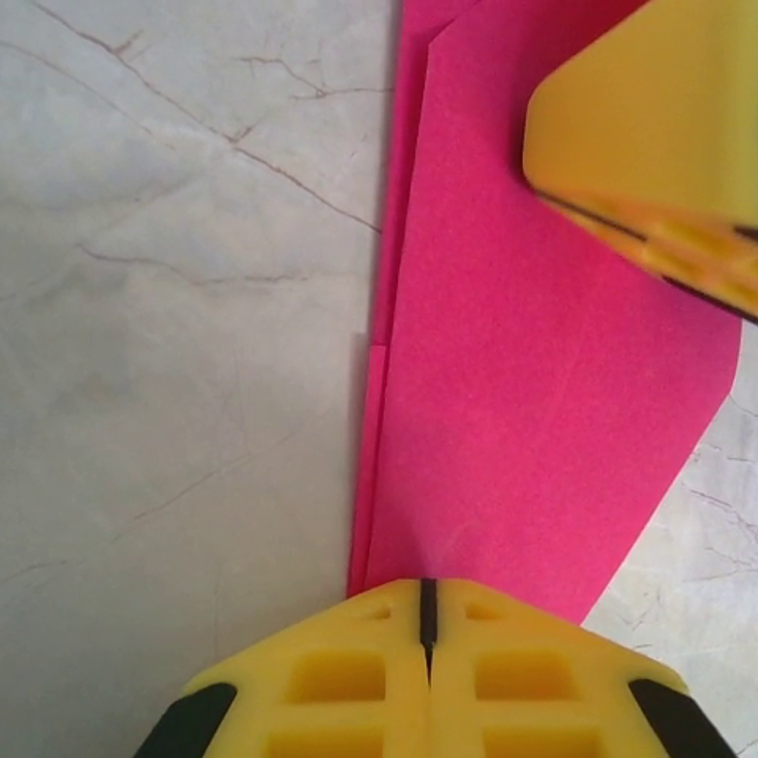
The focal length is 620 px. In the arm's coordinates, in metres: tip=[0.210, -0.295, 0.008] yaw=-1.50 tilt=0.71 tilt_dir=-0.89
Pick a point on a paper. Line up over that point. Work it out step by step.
Paper: pixel (550, 382)
Going straight down, the gripper lands at: (416, 608)
Error right in the picture ≈ 0.027 m
Error up in the picture ≈ 0.034 m
Picture right, in the arm's axes = (cos(yaw), sin(yaw)) = (cos(-1.50), sin(-1.50)) = (0.071, -0.997)
Picture up, in the arm's axes = (-sin(yaw), cos(yaw)) = (0.997, 0.071)
Move = error right × picture right + error up × picture up = 0.027 × (0.071, -0.997) + 0.034 × (0.997, 0.071) = (0.036, -0.025) m
New position = tip + move = (0.210, -0.295) + (0.036, -0.025) = (0.246, -0.320) m
Length of the move = √(0.036² + (-0.025)²) = 0.044 m
Lined up already (within 0.02 m)? 0.044 ≥ 0.02, so no
